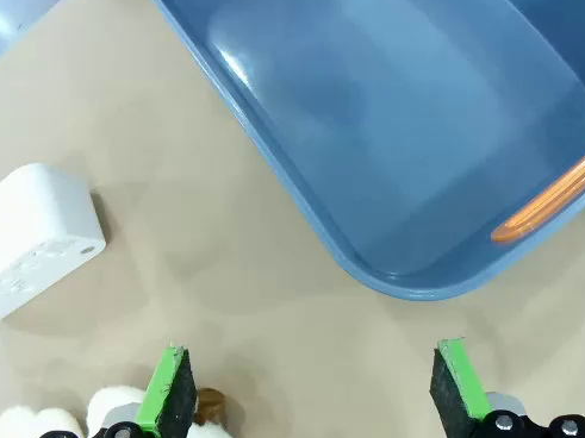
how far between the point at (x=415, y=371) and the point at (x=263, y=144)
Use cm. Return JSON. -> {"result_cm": 15.2}
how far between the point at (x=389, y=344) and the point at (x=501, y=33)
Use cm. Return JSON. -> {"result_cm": 20.9}
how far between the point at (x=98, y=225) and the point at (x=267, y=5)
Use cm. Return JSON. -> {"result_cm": 17.9}
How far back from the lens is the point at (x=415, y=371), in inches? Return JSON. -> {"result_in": 8.8}
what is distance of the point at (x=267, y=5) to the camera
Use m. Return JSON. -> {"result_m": 0.266}
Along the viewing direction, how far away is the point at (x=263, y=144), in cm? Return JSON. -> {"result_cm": 16.1}
